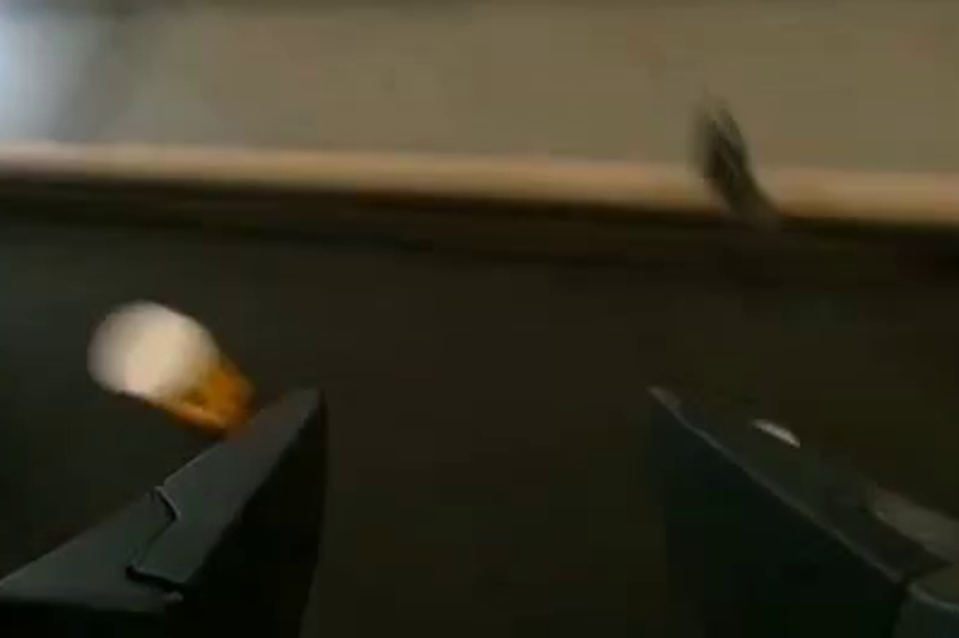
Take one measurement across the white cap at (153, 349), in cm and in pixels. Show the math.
Actual size: about 4.2 cm
Endpoints: (131, 394), (172, 312)
Size in the image = sqrt((172 - 131)^2 + (394 - 312)^2) = 92 px
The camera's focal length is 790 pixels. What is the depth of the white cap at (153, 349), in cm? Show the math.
Depth = focal length * actual size / size in the image = 790 * 4.2 / 92 = 36.1 cm
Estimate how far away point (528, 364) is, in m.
0.400
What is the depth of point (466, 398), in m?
0.399
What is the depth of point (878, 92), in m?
1.337
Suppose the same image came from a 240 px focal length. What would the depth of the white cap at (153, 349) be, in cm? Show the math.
Depth = focal length * actual size / size in the image = 240 * 4.2 / 92 = 11.0 cm
